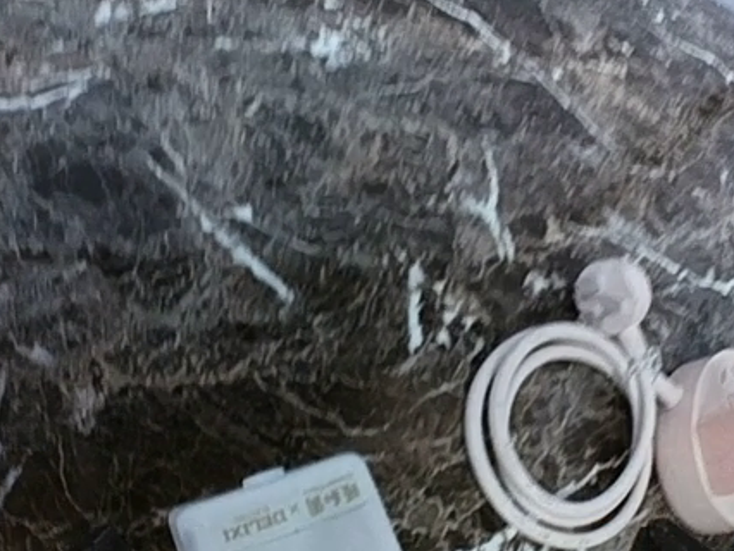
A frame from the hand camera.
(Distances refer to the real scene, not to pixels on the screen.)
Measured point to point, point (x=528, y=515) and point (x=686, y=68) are 0.420 m apart.
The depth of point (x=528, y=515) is 0.231 m.
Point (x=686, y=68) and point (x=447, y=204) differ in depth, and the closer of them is point (x=447, y=204).
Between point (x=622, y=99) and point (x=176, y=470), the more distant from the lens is point (x=622, y=99).
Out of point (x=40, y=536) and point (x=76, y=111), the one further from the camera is point (x=76, y=111).
